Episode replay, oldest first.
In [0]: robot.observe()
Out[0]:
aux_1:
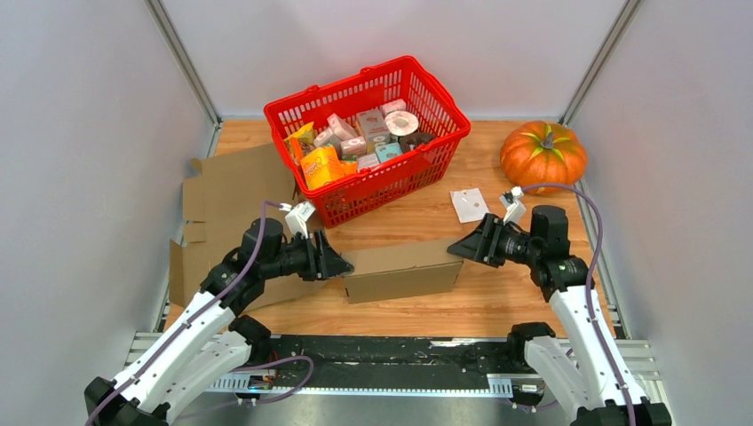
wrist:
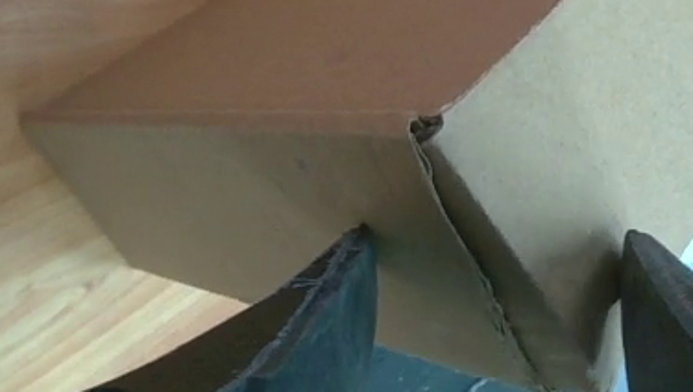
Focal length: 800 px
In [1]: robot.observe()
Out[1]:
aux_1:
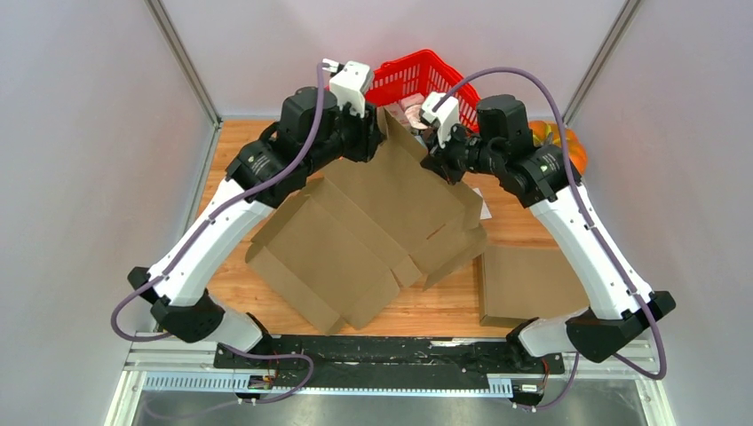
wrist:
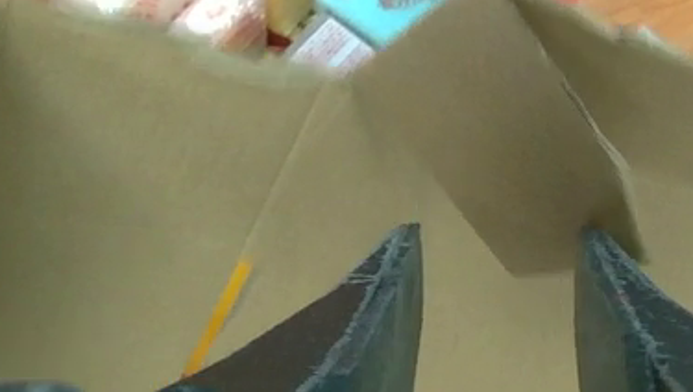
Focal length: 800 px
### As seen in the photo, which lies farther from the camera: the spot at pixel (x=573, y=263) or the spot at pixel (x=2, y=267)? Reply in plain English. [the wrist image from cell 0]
Farther: the spot at pixel (x=2, y=267)

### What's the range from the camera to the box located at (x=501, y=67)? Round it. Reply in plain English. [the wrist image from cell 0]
Close to 5 inches.

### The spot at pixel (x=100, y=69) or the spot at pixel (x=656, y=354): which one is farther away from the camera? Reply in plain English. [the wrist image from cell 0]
The spot at pixel (x=100, y=69), it's more distant.

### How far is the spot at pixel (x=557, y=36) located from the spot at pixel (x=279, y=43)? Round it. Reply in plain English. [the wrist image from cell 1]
Somewhere around 16 inches.

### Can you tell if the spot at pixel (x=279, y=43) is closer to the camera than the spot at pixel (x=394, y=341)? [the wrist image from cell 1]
no

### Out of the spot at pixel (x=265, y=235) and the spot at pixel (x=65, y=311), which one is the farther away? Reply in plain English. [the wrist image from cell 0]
The spot at pixel (x=65, y=311) is further away.

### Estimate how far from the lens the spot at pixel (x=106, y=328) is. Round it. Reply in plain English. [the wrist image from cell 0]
11 inches or so.

